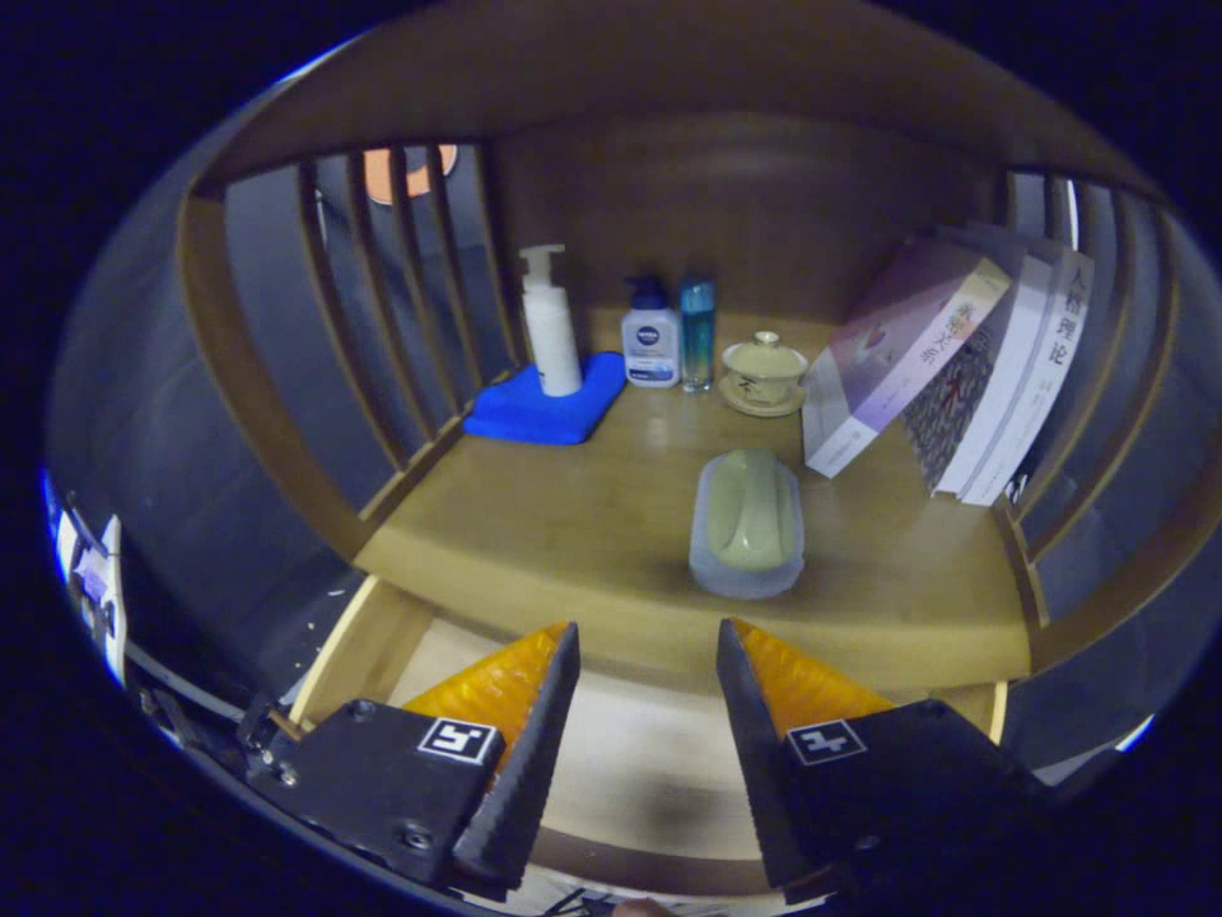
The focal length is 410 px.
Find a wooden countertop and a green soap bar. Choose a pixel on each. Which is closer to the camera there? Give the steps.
Wooden countertop: pixel (545, 522), depth: about 30.0 cm
Green soap bar: pixel (746, 525), depth: about 22.8 cm
Comparison: 22.8 < 30.0
Closer: green soap bar
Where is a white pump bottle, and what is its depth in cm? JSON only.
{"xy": [549, 325], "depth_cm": 37.8}
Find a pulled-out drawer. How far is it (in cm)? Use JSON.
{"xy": [360, 650], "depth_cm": 24.1}
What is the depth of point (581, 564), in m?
0.269
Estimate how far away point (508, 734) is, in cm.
6.8
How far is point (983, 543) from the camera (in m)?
0.245
